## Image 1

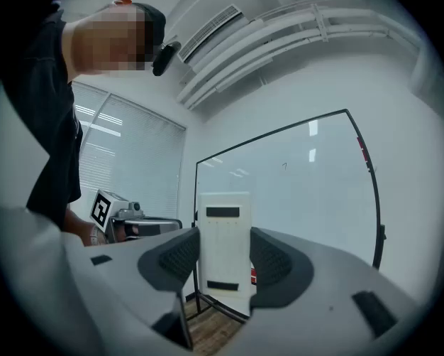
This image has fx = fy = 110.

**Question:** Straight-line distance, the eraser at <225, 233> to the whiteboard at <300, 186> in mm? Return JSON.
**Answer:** {"estimate_mm": 533}

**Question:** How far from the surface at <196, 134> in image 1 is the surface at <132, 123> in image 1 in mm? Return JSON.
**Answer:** {"estimate_mm": 909}

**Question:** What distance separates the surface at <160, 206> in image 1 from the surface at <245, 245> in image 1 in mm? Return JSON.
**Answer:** {"estimate_mm": 1281}

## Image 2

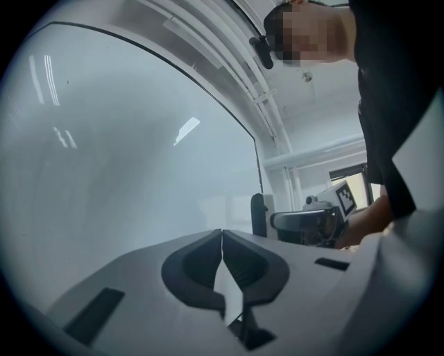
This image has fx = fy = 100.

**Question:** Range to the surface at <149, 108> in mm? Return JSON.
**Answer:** {"estimate_mm": 178}

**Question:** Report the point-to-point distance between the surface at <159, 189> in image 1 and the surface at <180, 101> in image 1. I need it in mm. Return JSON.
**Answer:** {"estimate_mm": 1369}

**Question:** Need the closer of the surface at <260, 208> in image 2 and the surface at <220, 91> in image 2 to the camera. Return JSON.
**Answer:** {"estimate": "surface at <260, 208> in image 2"}

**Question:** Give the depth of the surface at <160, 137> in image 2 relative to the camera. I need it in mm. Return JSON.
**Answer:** {"estimate_mm": 192}

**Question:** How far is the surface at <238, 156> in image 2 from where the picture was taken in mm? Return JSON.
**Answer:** {"estimate_mm": 442}

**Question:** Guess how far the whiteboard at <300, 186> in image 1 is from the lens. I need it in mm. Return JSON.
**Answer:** {"estimate_mm": 461}

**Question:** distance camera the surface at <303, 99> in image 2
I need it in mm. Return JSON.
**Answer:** {"estimate_mm": 1721}

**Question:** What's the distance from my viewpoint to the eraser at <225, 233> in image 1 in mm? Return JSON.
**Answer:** {"estimate_mm": 94}

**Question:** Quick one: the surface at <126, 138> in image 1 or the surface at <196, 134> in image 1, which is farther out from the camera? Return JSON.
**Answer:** {"estimate": "surface at <196, 134> in image 1"}

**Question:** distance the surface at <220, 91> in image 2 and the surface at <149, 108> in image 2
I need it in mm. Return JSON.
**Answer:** {"estimate_mm": 1484}

